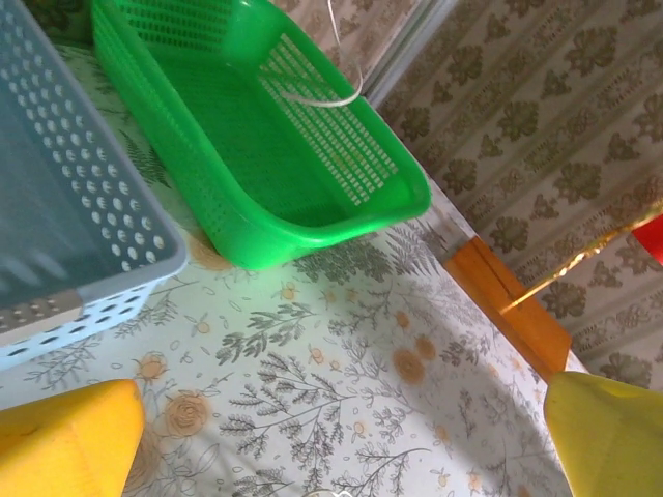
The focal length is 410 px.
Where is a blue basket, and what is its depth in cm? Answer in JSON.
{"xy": [88, 240], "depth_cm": 28.9}
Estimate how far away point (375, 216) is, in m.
0.345
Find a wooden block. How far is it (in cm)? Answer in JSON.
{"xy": [491, 285], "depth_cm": 56.6}
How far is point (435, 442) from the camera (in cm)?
36.1
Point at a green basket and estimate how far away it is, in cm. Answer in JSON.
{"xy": [282, 178], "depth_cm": 46.4}
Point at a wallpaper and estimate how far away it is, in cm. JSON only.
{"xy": [528, 106], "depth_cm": 66.1}
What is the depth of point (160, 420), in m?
0.250
